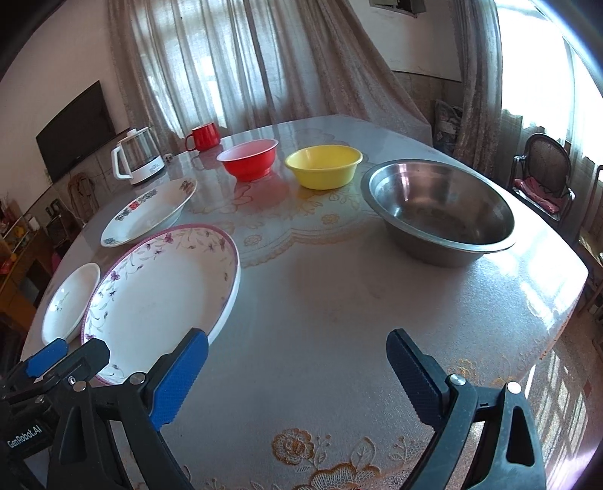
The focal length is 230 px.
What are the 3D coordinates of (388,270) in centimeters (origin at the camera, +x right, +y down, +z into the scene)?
(8.5, 0.6, 20.2)

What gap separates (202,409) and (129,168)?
727 millimetres

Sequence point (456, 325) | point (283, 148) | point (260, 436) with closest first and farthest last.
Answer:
point (260, 436) → point (456, 325) → point (283, 148)

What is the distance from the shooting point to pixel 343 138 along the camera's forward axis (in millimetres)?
513

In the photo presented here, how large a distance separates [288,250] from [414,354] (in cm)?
18.0

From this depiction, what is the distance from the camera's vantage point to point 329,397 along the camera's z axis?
13.3 cm

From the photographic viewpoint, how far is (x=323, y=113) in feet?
5.075

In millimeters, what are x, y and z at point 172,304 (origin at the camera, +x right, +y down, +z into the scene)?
(-124, 41, 205)

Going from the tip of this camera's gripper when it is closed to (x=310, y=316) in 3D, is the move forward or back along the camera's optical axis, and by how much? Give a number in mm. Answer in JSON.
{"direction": "forward", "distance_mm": 52}

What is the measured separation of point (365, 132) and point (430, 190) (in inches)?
16.27

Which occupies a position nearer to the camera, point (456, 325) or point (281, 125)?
point (456, 325)

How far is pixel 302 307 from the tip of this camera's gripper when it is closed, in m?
0.060

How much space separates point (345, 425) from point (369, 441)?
0.020m

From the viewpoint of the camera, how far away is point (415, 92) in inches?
67.74

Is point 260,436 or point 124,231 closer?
point 260,436

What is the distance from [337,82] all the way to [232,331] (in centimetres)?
186.7

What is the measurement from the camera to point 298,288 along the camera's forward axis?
0.669 feet

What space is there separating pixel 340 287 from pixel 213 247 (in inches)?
5.70

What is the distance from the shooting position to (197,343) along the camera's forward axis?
9.5 cm

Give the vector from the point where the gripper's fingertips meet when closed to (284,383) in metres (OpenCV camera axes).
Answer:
(-0.009, 0.047, 0.016)

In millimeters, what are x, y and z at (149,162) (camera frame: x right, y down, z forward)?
(-457, -315, 565)

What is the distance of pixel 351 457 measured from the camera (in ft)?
0.331

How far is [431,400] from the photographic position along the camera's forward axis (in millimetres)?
60

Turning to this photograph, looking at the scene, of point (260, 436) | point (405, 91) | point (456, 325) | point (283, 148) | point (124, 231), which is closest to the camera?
point (260, 436)

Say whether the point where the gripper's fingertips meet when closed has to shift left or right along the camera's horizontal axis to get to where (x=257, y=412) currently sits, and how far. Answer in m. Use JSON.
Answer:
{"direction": "left", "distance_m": 0.027}

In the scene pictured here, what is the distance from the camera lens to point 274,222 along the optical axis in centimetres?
28.3

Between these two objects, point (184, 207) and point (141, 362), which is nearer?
point (141, 362)
